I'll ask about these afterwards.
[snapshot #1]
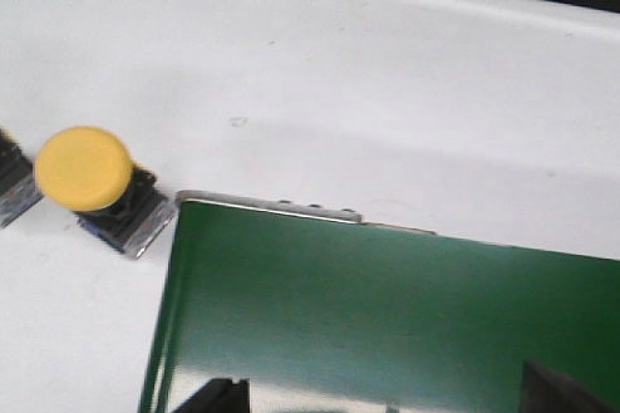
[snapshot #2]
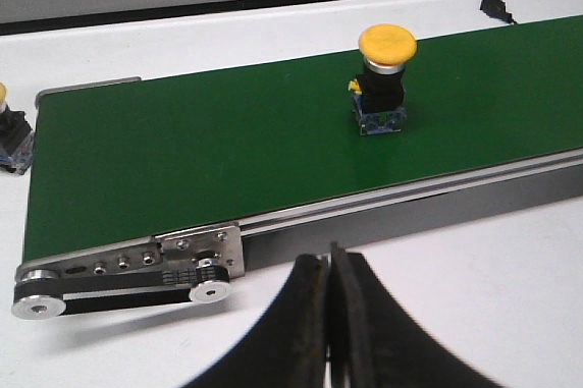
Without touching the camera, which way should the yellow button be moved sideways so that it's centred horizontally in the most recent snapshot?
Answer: left
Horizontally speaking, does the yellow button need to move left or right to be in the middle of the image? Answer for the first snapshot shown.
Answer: right
